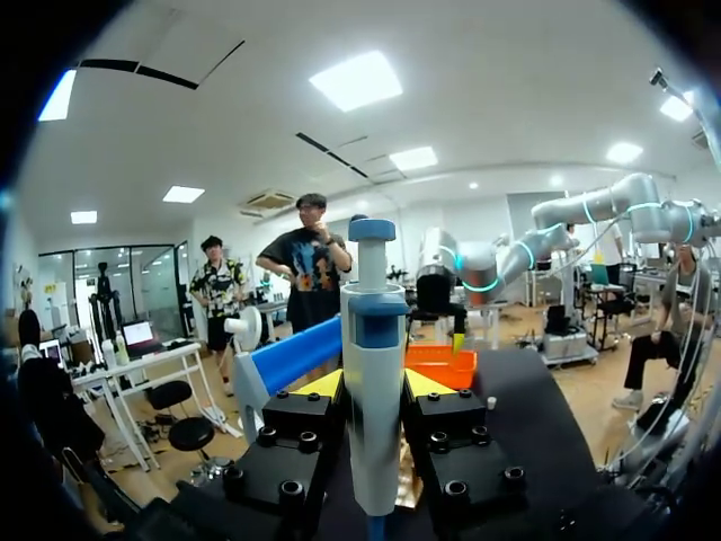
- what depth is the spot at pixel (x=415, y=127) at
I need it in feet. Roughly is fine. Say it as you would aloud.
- Seven feet
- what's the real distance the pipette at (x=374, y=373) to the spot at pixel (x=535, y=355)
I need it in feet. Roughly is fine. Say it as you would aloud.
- Three feet
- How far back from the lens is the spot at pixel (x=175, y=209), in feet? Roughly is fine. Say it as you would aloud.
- Ten feet
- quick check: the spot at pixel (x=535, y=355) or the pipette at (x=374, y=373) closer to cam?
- The pipette at (x=374, y=373)
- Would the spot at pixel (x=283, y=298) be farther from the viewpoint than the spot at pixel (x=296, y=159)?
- Yes
